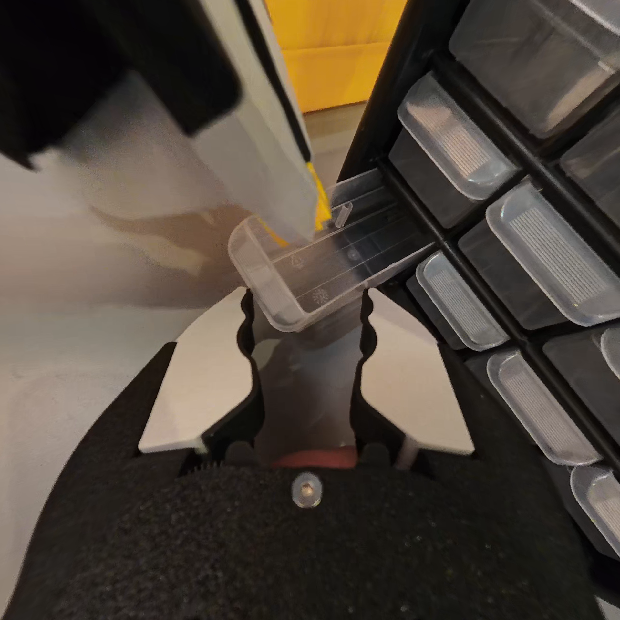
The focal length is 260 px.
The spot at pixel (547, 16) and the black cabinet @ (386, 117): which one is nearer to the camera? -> The spot at pixel (547, 16)
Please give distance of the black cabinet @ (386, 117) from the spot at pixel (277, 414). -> 16.0 centimetres
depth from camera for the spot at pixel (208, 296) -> 16.3 centimetres
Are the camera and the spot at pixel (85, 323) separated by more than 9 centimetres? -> Yes
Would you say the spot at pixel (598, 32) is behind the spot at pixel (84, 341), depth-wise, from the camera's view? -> No
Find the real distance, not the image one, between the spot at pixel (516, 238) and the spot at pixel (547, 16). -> 6.2 centimetres
